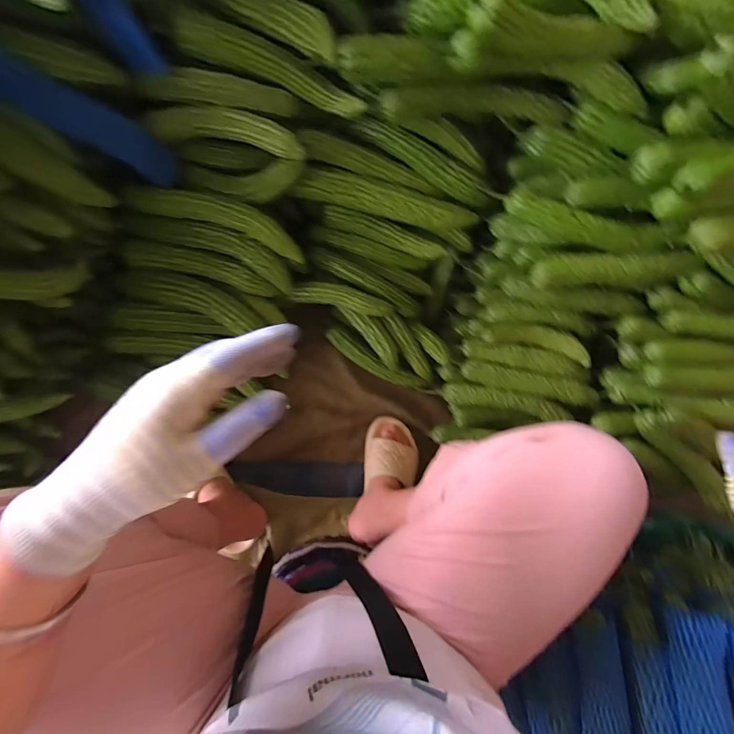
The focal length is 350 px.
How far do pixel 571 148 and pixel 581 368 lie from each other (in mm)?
356

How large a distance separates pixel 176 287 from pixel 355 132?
382 mm

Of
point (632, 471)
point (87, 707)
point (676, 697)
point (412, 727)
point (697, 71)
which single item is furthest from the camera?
point (676, 697)

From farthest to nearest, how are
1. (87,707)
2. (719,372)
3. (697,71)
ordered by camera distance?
(719,372)
(697,71)
(87,707)

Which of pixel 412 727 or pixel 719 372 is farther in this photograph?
pixel 719 372

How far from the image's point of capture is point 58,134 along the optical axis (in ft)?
1.505

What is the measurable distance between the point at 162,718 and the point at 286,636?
114 millimetres

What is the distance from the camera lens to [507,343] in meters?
0.641

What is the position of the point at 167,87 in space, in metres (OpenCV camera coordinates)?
(-0.267, -0.374, 0.463)

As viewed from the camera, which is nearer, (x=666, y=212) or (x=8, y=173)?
(x=8, y=173)

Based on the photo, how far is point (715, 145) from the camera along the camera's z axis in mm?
430

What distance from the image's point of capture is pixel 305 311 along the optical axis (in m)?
0.698

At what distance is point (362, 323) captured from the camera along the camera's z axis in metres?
0.671

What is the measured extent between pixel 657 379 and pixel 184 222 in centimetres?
81.2

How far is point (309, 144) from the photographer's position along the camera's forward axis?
0.504 metres

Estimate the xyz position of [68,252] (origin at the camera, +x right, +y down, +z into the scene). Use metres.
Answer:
(-0.443, -0.170, 0.513)

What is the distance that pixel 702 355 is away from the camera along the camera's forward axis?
569mm

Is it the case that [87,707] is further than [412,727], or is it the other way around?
[87,707]

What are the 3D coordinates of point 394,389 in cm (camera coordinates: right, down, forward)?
(5.8, 4.7, 71.9)

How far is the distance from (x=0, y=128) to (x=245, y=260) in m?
0.300

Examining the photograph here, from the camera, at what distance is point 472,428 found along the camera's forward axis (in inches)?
26.66

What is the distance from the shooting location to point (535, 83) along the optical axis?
1.658 feet

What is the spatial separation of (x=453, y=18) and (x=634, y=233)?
0.388m
